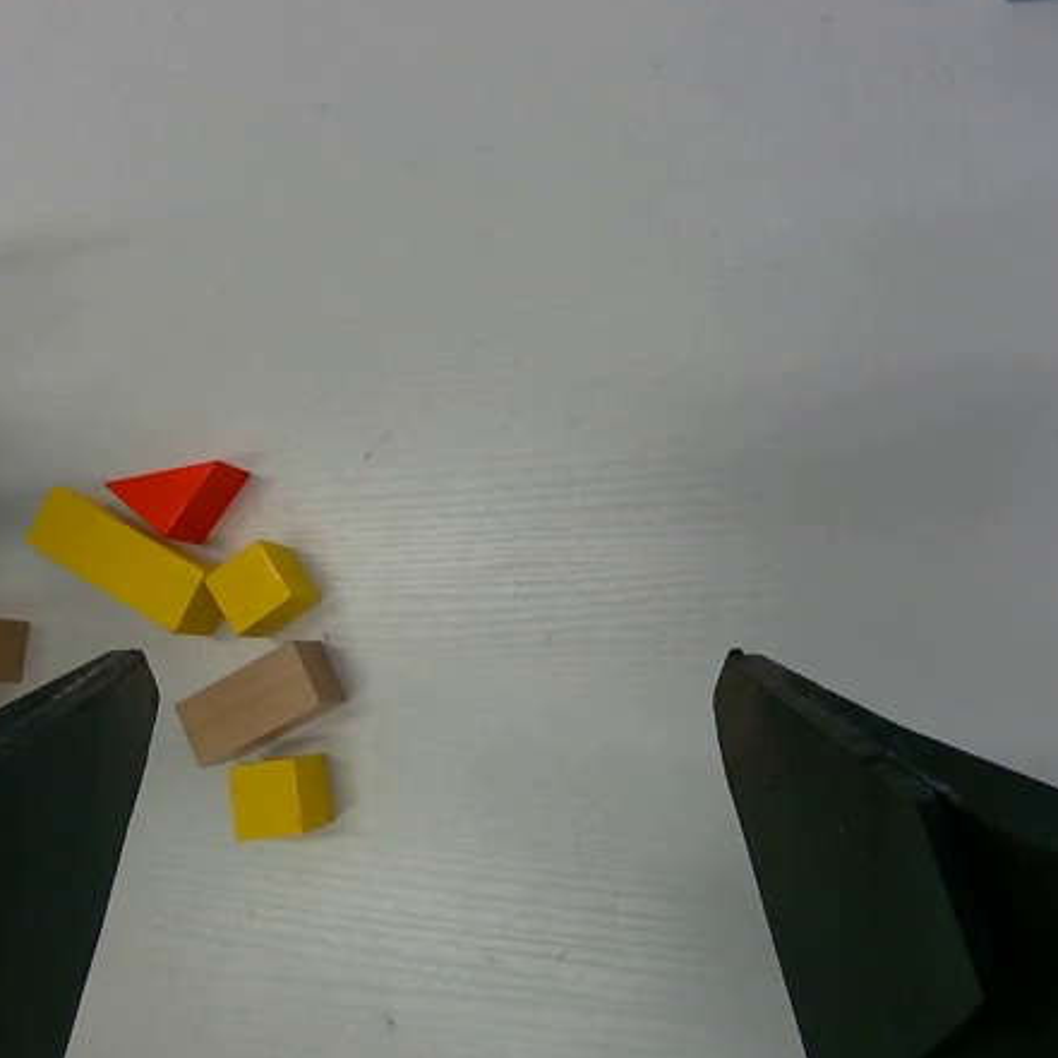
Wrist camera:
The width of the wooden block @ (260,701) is 26 mm.
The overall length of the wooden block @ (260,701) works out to 55 mm.
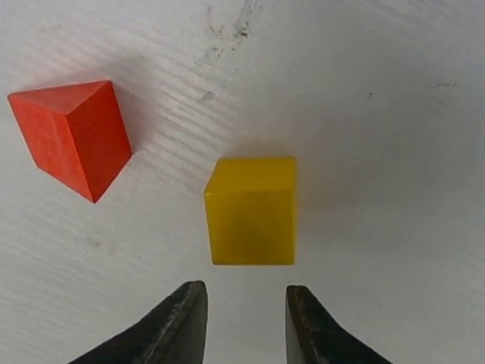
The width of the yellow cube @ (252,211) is 25 mm.
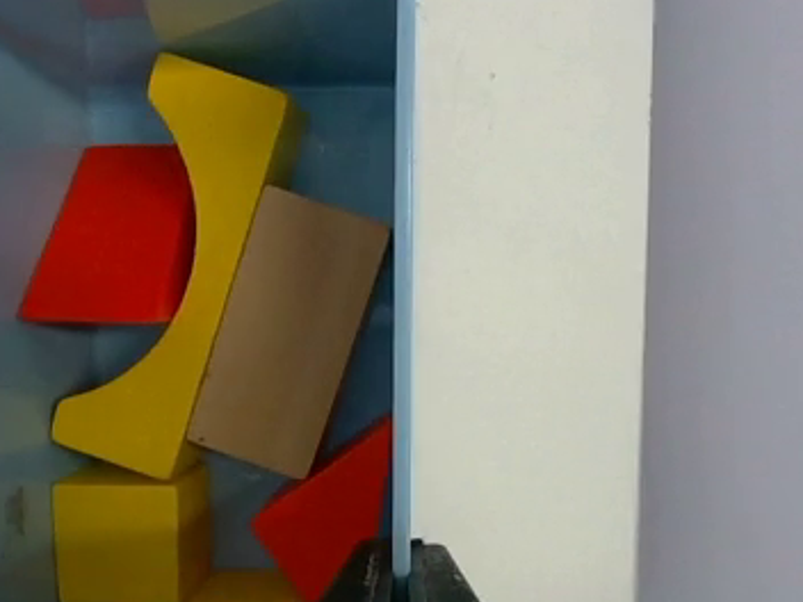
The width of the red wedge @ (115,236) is 26 mm.
